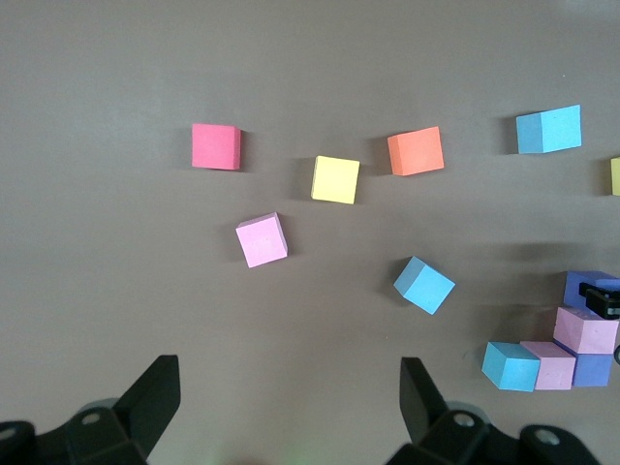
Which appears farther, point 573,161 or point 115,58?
point 573,161

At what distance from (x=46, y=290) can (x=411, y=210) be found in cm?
61.3

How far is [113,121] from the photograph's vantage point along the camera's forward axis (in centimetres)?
56.7

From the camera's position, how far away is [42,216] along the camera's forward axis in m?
0.588

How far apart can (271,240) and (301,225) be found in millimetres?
77

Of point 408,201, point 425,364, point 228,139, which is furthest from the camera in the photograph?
point 425,364

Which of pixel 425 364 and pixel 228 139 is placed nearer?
pixel 228 139

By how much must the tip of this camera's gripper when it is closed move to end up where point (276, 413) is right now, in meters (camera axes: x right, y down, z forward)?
(-0.056, 0.258, 0.514)

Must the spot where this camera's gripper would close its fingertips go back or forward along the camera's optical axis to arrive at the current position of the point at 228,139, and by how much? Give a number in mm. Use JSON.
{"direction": "forward", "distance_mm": 361}

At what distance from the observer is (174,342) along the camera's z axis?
2.103 feet

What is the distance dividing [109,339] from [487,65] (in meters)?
0.763

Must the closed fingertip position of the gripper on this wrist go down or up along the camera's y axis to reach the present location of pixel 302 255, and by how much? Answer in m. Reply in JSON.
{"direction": "up", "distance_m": 0.031}

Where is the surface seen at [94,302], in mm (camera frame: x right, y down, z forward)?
(-363, 110, 619)

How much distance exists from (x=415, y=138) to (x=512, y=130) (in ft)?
0.634

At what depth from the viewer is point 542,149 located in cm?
55.5

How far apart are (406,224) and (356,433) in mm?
401

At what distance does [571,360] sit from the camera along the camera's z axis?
62.6cm

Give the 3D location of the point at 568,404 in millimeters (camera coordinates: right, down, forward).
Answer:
(489, 322, 713)

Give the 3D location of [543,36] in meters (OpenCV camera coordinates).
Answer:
(0.361, -0.313, 0.582)

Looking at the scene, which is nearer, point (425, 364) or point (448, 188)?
point (448, 188)

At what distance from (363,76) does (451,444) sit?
56.9 cm

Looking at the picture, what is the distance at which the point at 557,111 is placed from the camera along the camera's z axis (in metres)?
0.543

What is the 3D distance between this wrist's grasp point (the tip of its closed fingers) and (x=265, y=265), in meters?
0.465

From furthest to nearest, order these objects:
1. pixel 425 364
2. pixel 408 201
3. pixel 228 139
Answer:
pixel 425 364
pixel 408 201
pixel 228 139

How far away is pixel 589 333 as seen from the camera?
60.9cm

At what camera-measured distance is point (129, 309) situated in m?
0.625

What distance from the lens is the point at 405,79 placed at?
0.581 metres
